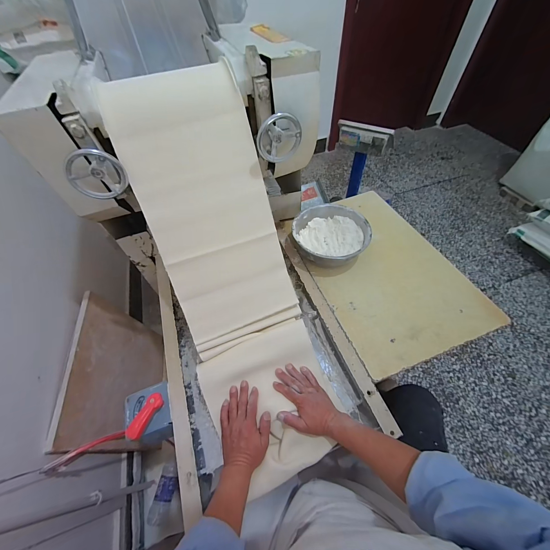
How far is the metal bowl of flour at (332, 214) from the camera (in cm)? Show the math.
Opposite edges: (291, 235), (372, 235)
Real size ≈ 24.2 cm
Apparent size = 372 − 291 = 81 px
Focal length ≈ 240 px
Depth = focal length × real size ÷ apparent size = 240 × 24.2 ÷ 81 = 71.7 cm
